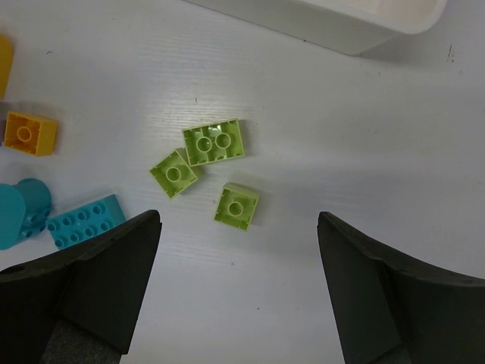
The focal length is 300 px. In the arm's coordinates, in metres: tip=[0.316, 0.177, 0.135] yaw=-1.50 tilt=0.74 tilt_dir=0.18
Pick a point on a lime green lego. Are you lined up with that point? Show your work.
Lime green lego: at (216, 142)
Spot straight below the gripper: (257, 182)
Error right in the picture ≈ -0.032 m
Error up in the picture ≈ 0.036 m
Picture right, in the arm's axes = (cos(yaw), sin(yaw)) = (cos(-1.50), sin(-1.50)) = (0.071, -0.997)
Picture up, in the arm's axes = (-sin(yaw), cos(yaw)) = (0.997, 0.071)
Move = error right × picture right + error up × picture up = -0.032 × (0.071, -0.997) + 0.036 × (0.997, 0.071) = (0.034, 0.034) m
Goal = tip + move = (0.316, 0.177) + (0.034, 0.034) = (0.350, 0.211) m
Length of the move = √(0.034² + 0.034²) = 0.048 m
Lined up (within 0.02 m)? 0.048 ≥ 0.02, so no
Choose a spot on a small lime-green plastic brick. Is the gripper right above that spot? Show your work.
Small lime-green plastic brick: at (174, 174)
Spot straight below the gripper: (257, 182)
Error right in the picture ≈ -0.070 m
Error up in the picture ≈ 0.008 m
Picture right, in the arm's axes = (cos(yaw), sin(yaw)) = (cos(-1.50), sin(-1.50)) = (0.071, -0.997)
Picture up, in the arm's axes = (-sin(yaw), cos(yaw)) = (0.997, 0.071)
Move = error right × picture right + error up × picture up = -0.070 × (0.071, -0.997) + 0.008 × (0.997, 0.071) = (0.003, 0.070) m
Goal = tip + move = (0.316, 0.177) + (0.003, 0.070) = (0.319, 0.247) m
Length of the move = √(0.003² + 0.070²) = 0.070 m
Lined up (within 0.02 m)? 0.070 ≥ 0.02, so no
